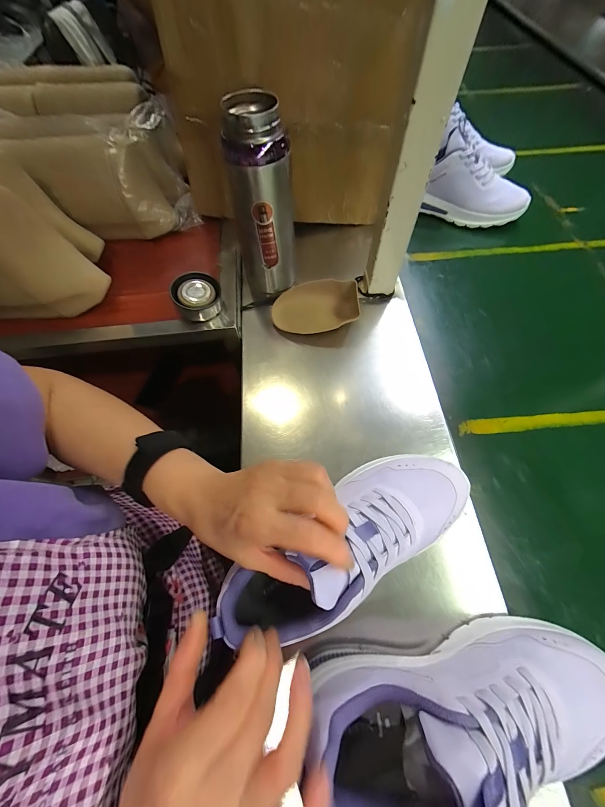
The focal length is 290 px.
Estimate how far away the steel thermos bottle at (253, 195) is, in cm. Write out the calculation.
Opposite edges: (244, 88), (276, 298)
Real size ≈ 27.9 cm
Size in pixels = √((276 − 244)² + (298 − 88)²) = 212 px
Distance = focal length × real size ÷ size in pixels = 290 × 27.9 ÷ 212 = 38.2 cm
